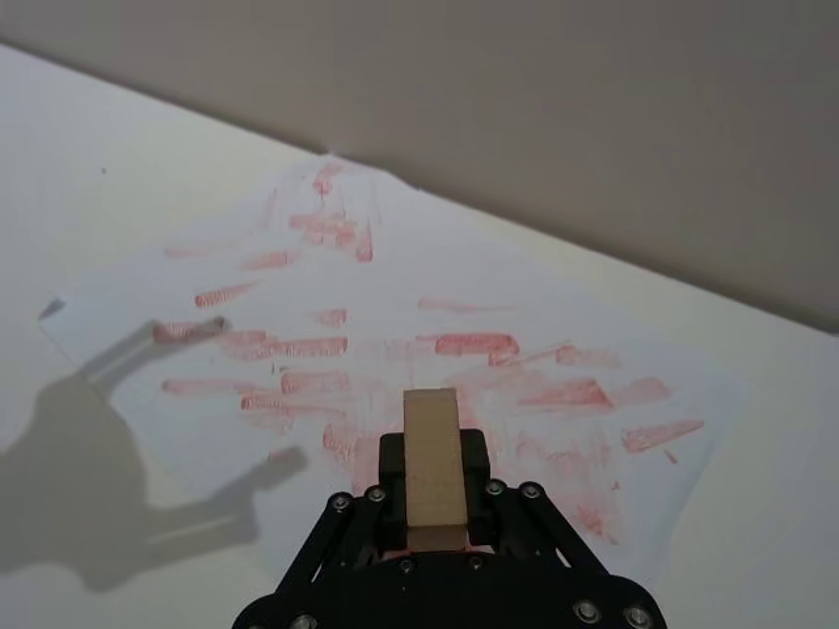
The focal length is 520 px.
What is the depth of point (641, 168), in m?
0.30
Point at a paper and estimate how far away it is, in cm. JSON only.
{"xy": [359, 288], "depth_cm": 28.5}
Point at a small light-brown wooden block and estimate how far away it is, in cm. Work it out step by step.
Position in the image: (435, 492)
Endpoints: (406, 470), (461, 468)
Apparent span = √((461 - 406)² + (470 - 468)²) = 55 px
Actual span ≈ 1.6 cm
Distance = focal length × actual span / apparent span = 520 × 1.6 / 55 = 15.1 cm
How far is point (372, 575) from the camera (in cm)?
10.9
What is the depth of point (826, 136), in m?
0.24
